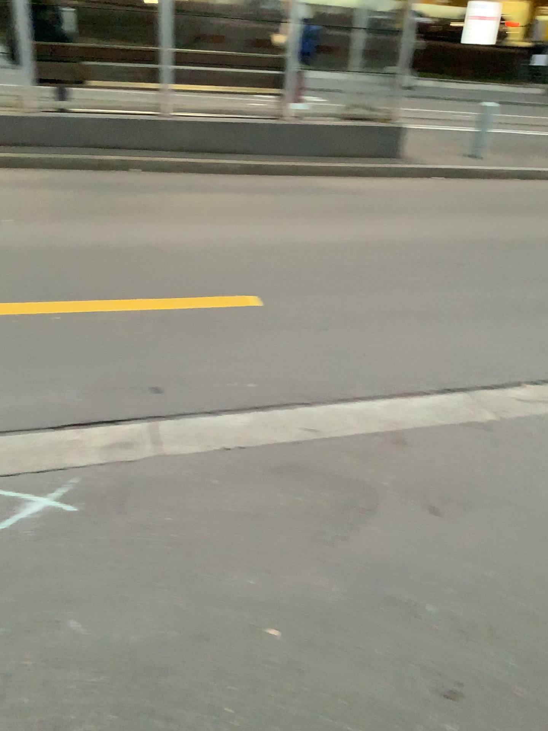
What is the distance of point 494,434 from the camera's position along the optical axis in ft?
8.23

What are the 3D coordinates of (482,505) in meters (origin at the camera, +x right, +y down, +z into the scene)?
(0.73, 0.51, 2.10)

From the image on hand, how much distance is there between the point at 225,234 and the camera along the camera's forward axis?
4.80m

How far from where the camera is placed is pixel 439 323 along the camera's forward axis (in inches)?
146

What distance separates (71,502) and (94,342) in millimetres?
1352

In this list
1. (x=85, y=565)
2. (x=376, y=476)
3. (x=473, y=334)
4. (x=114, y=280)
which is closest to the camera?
(x=85, y=565)

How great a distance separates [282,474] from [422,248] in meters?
3.27

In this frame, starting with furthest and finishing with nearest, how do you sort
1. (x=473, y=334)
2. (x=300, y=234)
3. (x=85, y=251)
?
(x=300, y=234) > (x=85, y=251) > (x=473, y=334)

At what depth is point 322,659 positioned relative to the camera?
1508mm

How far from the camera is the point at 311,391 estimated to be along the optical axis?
9.45 feet

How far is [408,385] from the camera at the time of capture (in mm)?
2975

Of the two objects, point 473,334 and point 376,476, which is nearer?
point 376,476

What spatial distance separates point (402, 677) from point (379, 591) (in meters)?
0.27

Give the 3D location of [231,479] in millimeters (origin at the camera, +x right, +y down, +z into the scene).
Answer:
(-147, 430, 2129)

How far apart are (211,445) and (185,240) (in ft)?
8.66

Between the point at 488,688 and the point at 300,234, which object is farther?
the point at 300,234

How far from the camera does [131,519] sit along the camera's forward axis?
1.90 meters

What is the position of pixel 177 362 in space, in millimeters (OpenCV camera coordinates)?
(-481, 26, 3037)

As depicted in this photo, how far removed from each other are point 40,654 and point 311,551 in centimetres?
79

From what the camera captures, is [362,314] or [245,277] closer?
[362,314]

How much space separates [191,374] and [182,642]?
1568 millimetres

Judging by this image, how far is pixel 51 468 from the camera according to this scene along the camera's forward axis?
211cm

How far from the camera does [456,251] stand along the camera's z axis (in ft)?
16.2
